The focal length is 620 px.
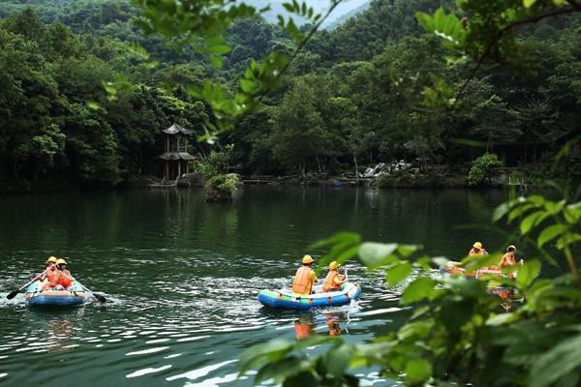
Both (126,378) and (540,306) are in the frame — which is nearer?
(540,306)

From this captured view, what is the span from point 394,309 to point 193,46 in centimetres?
1168

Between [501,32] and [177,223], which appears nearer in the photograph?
[501,32]

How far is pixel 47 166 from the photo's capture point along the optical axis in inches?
1911

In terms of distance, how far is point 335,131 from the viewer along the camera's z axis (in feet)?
204

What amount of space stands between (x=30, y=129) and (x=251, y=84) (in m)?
46.2

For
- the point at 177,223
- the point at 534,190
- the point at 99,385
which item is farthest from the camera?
the point at 177,223

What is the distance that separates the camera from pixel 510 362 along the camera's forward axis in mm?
1557

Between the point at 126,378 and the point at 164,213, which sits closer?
the point at 126,378

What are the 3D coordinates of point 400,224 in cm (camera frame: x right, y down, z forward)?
(529, 152, 2962)

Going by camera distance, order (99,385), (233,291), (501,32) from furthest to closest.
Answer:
(233,291) > (99,385) > (501,32)

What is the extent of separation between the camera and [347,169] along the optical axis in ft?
221

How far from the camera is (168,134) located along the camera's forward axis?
59.6m

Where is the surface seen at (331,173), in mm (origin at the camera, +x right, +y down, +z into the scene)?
(4412, -2128, 65938)

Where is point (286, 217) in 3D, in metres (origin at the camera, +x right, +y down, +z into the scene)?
(-0.23, 1.28, 33.16)

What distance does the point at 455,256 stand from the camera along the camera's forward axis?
20.7 meters

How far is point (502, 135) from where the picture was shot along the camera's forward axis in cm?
435

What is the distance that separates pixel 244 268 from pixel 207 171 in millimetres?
23416

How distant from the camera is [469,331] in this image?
1824 millimetres

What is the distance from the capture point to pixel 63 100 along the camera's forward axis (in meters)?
48.8

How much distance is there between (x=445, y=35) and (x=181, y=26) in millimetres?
1128

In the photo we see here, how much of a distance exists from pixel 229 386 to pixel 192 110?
185 ft

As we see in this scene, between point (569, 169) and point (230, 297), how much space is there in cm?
1215
